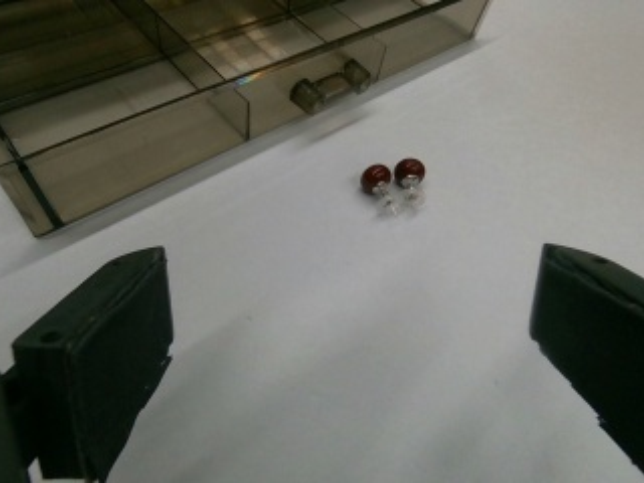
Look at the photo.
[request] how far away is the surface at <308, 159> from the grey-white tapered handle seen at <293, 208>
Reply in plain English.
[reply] I don't see any grey-white tapered handle in this image.
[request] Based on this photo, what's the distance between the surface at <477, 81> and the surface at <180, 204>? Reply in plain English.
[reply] 15.6 cm
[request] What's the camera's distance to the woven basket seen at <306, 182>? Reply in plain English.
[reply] I don't see the woven basket anywhere in the frame.
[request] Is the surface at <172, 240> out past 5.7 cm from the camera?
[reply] yes
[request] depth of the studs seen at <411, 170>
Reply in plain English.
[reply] The camera is 16.2 cm from the studs seen at <411, 170>.
